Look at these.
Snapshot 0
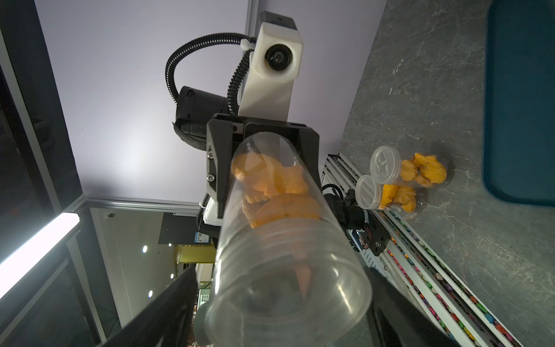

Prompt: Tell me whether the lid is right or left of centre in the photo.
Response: Right

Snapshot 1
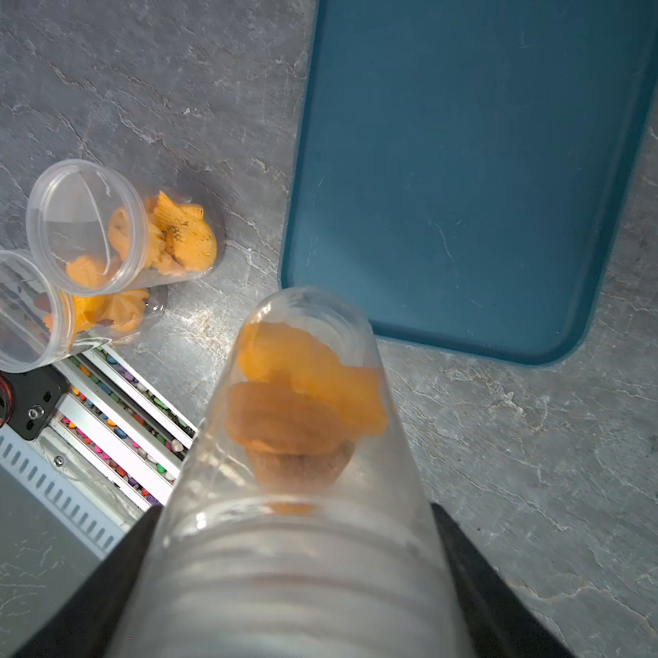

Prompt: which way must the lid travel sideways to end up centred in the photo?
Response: Right

